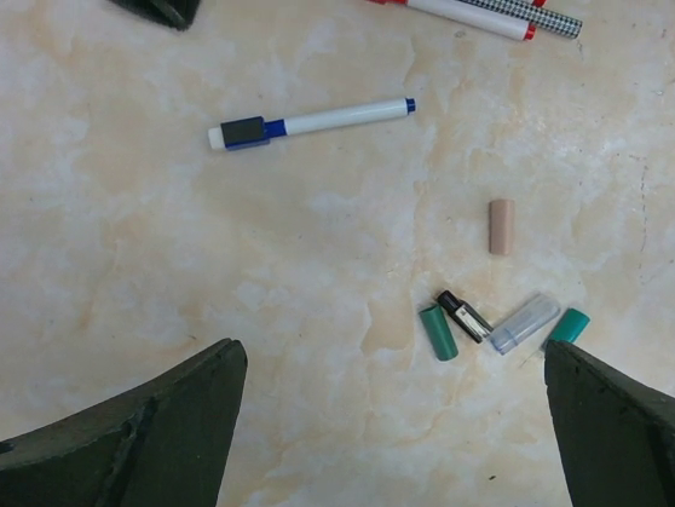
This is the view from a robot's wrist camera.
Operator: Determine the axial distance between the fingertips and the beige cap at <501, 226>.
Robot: Something like 13.1 cm.
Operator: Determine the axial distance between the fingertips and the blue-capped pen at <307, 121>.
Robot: Something like 16.7 cm.
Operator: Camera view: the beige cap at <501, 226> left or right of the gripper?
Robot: I'm going with right.
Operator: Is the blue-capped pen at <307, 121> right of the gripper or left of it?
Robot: Looks like left.
